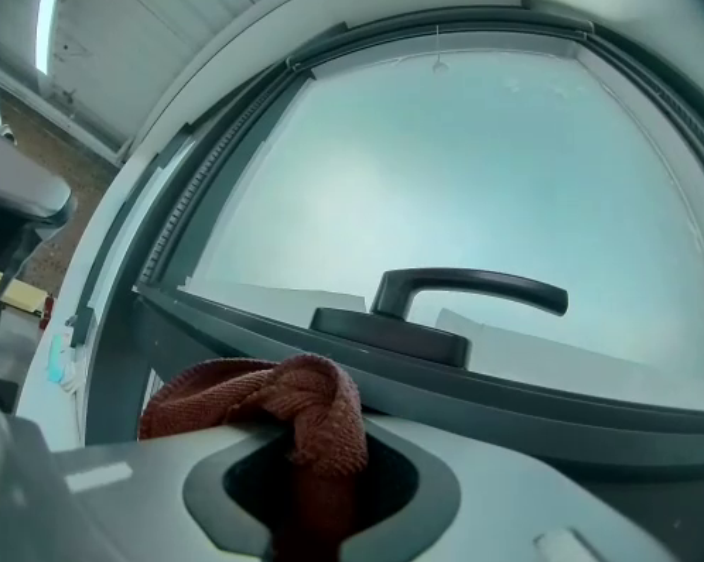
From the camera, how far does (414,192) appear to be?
23.1 centimetres

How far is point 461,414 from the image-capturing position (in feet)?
0.244

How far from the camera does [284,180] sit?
34.4 cm

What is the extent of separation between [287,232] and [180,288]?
0.785ft

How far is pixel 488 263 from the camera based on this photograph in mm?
171

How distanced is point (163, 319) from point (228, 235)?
0.191m

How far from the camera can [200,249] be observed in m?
0.354

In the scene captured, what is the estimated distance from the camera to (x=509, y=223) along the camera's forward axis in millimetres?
179

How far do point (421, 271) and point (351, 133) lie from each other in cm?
30.9

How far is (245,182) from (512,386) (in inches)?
19.97

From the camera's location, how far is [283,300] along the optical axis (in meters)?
0.231

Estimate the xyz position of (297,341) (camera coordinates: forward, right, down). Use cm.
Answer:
(13.2, -3.5, 3.9)

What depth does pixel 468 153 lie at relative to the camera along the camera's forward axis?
23.0 cm

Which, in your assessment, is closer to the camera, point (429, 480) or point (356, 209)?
point (429, 480)

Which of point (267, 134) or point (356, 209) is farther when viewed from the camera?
point (267, 134)

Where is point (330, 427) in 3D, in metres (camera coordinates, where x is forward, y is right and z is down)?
(0.066, -0.007, 0.052)

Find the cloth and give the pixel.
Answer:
(290, 401)

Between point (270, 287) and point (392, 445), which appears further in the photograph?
point (270, 287)
